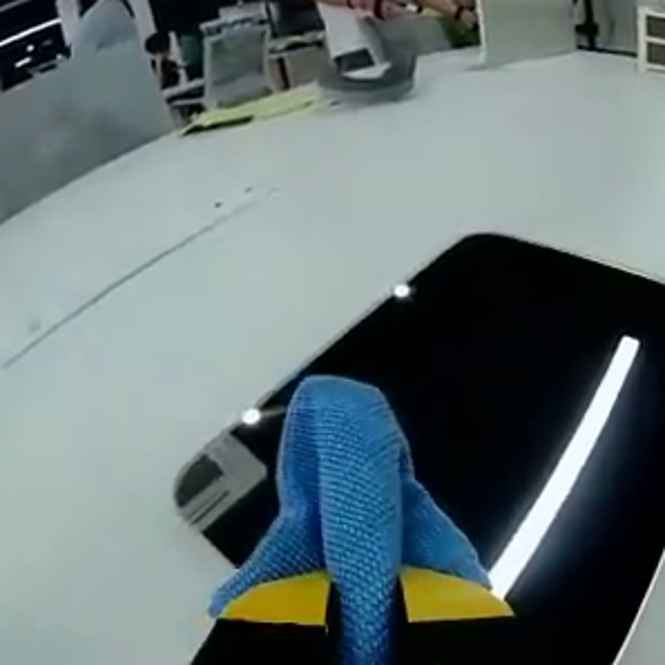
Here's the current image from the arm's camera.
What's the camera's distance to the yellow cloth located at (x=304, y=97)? 33.1 inches
